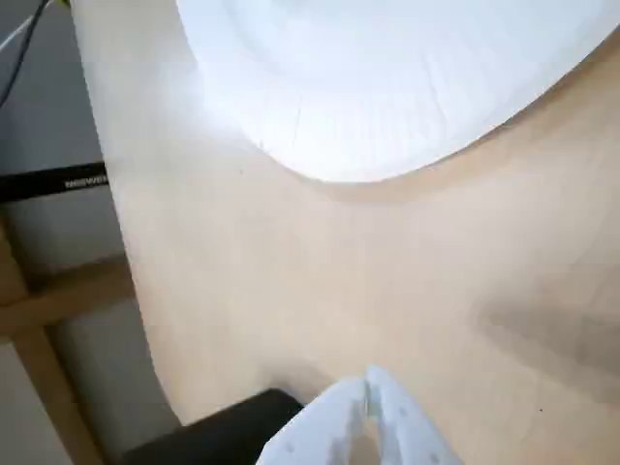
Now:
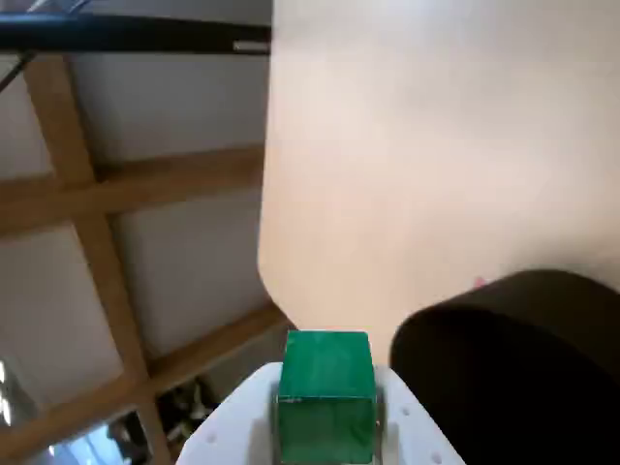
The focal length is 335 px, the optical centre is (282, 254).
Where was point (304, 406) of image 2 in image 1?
moved
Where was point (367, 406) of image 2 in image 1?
on the gripper
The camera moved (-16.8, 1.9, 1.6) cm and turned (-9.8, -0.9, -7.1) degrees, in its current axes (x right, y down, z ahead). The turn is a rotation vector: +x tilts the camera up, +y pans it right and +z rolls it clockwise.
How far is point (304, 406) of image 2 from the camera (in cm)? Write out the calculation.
Same point in image 1: it moved, so can't triangulate
Estimated depth ≈ 8.6 cm
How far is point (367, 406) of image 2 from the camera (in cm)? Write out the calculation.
Same point in image 1: it moves with the camera, so can't triangulate
Estimated depth ≈ 8.5 cm
